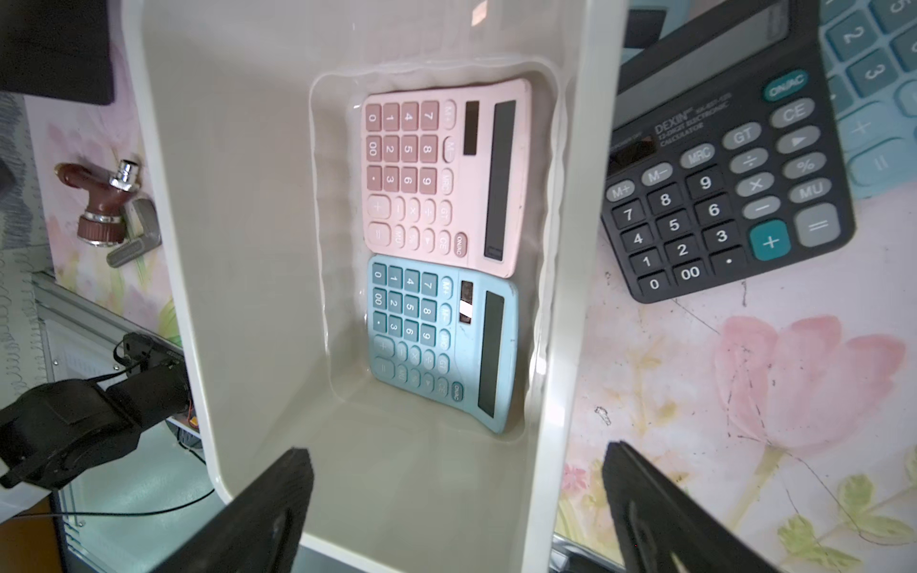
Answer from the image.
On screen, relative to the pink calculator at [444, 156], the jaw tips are lower.
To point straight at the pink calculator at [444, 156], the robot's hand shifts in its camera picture up.
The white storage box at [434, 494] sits 15.2cm from the gripper's fingertips.
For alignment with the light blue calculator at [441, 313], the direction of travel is left.
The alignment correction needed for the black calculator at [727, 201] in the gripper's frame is 16.4cm to the right and 4.1cm up.
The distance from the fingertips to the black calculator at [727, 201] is 21.4cm.
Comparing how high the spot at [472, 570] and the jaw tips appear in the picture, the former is lower.
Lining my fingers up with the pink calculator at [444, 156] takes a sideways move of 0.9cm to the left.
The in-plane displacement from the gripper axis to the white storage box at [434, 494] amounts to 1.4cm to the left and 13.2cm down.
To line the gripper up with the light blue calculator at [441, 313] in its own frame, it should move 1.3cm to the left and 5.5cm down.
